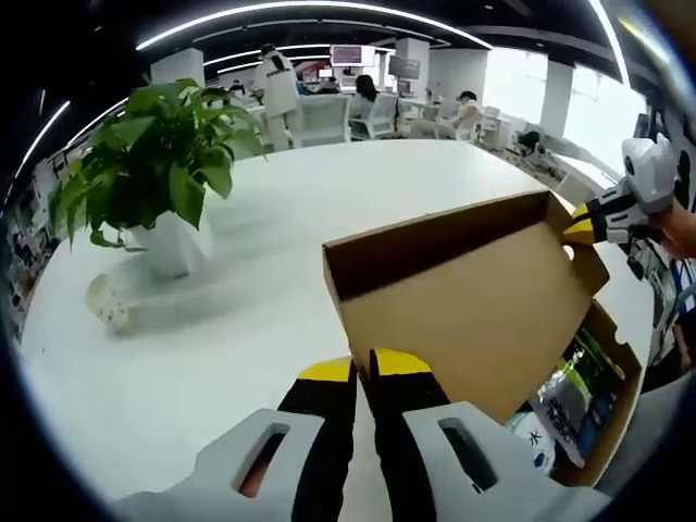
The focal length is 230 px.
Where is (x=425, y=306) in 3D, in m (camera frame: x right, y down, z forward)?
(0.048, 0.038, 0.157)

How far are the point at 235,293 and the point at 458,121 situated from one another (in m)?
3.213

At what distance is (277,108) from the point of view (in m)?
1.840

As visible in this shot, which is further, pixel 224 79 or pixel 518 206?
pixel 224 79

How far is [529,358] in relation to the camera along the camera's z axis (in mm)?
131

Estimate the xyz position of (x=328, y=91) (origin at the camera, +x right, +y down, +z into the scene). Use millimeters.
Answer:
(-578, -3206, 3759)

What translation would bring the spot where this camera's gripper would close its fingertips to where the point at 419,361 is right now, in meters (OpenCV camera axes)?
(0.030, -0.002, -0.032)

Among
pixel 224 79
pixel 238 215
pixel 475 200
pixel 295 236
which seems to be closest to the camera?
pixel 295 236

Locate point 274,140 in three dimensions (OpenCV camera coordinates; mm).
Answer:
(-969, -1304, 2334)

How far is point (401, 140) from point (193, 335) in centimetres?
99.5

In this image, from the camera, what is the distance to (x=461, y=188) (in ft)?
1.859

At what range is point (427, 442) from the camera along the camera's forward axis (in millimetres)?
44

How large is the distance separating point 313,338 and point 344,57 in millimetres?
3419

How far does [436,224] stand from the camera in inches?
6.53

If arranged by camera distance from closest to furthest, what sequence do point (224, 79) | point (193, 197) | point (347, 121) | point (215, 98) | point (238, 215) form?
point (193, 197) < point (215, 98) < point (238, 215) < point (347, 121) < point (224, 79)

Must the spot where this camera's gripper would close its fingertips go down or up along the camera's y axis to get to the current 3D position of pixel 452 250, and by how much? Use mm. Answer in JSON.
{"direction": "up", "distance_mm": 53}

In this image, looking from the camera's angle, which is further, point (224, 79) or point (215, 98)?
point (224, 79)

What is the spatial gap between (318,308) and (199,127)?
304mm

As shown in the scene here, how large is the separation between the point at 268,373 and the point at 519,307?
10.23 inches

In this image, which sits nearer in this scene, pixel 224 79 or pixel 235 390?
pixel 235 390

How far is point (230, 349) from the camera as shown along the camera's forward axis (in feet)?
0.765

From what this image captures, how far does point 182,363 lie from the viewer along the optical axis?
0.674 feet

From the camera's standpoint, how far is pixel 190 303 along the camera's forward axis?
276 millimetres

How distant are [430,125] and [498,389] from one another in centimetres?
339.4

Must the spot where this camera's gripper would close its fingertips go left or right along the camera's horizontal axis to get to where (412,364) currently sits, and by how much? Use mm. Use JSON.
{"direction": "right", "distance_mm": 26}

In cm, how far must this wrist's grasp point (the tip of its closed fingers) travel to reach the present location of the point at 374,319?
3.1

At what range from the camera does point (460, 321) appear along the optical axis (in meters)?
0.151
